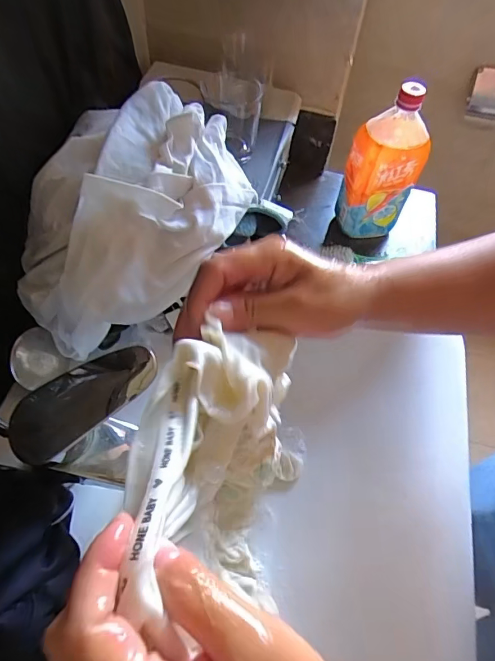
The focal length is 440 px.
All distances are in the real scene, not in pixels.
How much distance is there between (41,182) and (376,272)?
0.916 feet

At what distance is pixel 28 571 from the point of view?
0.282 m

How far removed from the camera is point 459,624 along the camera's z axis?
0.449 m

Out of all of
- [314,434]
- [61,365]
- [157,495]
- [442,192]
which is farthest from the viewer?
[442,192]

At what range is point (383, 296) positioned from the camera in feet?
0.911

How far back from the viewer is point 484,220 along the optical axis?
138.6 cm

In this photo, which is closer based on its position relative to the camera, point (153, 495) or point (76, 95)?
point (153, 495)

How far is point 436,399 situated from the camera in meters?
0.521

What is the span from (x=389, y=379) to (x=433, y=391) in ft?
0.171

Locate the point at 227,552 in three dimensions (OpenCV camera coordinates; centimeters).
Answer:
(-2.0, 22.1, 44.5)

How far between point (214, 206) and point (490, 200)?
124.4cm

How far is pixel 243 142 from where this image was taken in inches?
23.20

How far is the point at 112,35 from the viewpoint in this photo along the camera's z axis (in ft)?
1.800

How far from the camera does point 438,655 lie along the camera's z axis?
433 millimetres

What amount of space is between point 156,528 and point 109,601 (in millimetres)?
28

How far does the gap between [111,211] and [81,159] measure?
57 mm

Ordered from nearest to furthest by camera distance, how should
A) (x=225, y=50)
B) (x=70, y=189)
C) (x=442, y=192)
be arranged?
(x=70, y=189), (x=225, y=50), (x=442, y=192)

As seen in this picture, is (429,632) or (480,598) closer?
(480,598)

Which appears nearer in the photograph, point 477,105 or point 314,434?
point 314,434

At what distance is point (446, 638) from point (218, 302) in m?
0.432

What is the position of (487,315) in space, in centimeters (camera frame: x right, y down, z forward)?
(17.3, -1.1, 32.0)

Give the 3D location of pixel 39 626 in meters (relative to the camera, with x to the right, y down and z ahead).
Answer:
(-0.126, 0.179, 0.269)

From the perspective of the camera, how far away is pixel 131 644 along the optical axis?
0.472 ft
